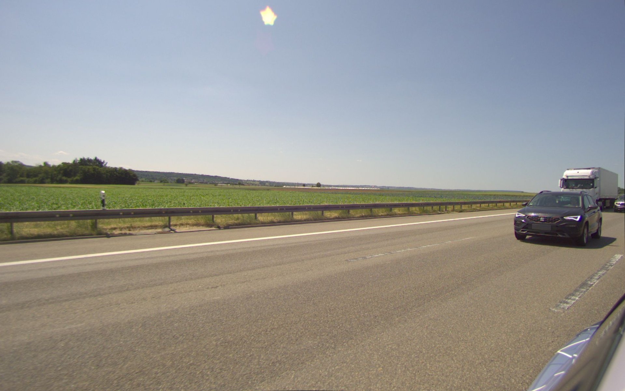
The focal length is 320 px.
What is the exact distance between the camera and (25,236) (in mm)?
9000

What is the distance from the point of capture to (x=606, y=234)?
12.0 m

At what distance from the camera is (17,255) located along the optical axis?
7241 mm

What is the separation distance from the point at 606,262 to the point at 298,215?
1238cm

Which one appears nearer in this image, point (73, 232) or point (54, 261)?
point (54, 261)

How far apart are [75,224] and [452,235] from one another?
41.3 feet

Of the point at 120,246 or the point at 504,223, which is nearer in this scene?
the point at 120,246

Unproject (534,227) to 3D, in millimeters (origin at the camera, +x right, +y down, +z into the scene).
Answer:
(7055, 1065, 10090)

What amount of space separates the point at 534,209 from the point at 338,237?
624 cm

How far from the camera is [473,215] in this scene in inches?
837

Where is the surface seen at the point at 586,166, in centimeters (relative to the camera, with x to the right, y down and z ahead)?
(2714, -241, 3157)

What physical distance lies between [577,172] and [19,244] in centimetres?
3929

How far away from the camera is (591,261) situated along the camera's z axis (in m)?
7.11

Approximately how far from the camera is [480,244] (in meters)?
9.34

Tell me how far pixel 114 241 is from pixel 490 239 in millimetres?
11414

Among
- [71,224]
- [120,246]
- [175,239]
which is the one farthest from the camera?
[71,224]

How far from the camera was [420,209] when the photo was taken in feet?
74.2

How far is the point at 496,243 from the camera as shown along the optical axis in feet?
31.3

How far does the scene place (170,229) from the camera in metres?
11.9

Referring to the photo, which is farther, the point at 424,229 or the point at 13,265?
the point at 424,229

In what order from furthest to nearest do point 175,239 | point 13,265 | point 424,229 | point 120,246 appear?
point 424,229
point 175,239
point 120,246
point 13,265

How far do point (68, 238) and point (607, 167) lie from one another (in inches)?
1668

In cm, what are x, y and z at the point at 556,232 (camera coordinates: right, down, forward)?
(745, 117, 970)
